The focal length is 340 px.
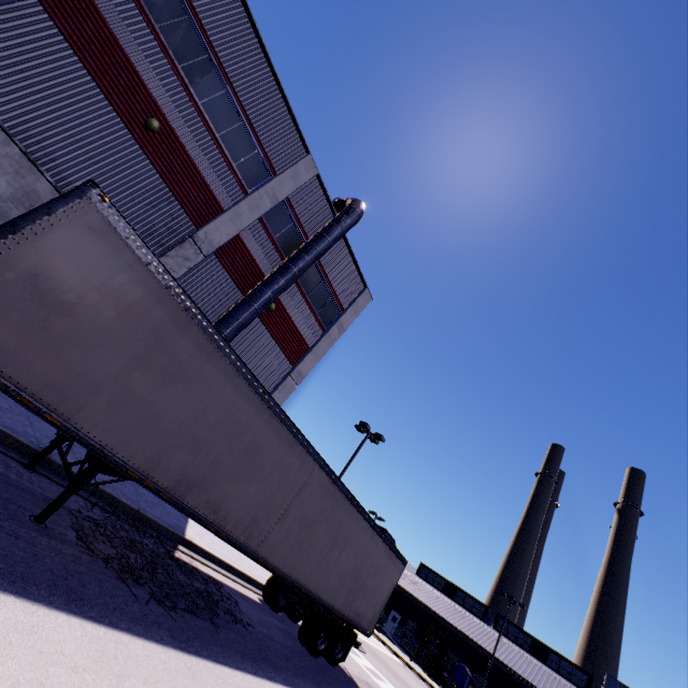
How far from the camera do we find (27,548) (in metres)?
4.57

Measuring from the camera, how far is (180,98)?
1244 centimetres

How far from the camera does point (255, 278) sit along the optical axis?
51.8ft

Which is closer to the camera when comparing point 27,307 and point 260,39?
point 27,307

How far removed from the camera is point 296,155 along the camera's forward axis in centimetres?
1636

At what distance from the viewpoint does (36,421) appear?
9.23 m

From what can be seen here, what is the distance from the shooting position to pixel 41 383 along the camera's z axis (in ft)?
16.5

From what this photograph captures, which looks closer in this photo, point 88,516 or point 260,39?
point 88,516

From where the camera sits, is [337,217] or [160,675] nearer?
[160,675]

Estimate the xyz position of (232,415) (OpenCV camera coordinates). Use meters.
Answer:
(-2.37, 1.52, 7.32)

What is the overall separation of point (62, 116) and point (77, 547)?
38.8 feet

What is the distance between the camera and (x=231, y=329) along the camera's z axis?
13.2m

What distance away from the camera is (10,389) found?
4781 millimetres

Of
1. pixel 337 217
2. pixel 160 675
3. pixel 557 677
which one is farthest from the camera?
pixel 557 677

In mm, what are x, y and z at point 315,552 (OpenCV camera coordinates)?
(-806, 5886, 9734)

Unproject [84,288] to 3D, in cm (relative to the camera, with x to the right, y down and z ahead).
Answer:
(-396, -84, 525)

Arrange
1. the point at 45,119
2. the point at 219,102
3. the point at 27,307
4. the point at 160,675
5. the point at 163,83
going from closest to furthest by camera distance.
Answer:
the point at 160,675, the point at 27,307, the point at 45,119, the point at 163,83, the point at 219,102

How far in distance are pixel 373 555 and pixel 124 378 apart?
33.5 feet

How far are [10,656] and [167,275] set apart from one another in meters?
5.00

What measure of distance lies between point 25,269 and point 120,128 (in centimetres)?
941

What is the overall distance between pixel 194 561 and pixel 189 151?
45.7 ft

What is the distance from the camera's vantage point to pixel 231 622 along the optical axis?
775 centimetres

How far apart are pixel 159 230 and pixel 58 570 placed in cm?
1113
